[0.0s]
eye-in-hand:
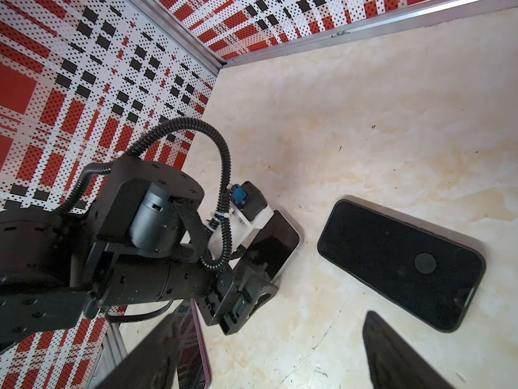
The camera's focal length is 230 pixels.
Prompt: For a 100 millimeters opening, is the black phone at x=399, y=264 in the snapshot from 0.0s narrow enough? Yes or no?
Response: yes

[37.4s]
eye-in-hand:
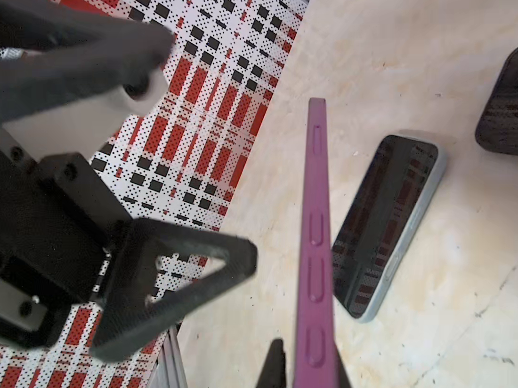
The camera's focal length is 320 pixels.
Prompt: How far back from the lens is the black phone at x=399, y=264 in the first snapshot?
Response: 229 millimeters

